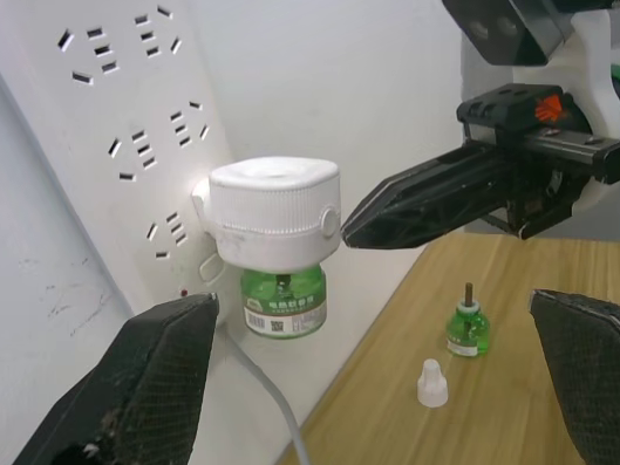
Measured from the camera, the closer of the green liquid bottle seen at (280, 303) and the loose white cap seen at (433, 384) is the green liquid bottle.
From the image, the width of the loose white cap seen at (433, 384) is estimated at 1.0 inches.
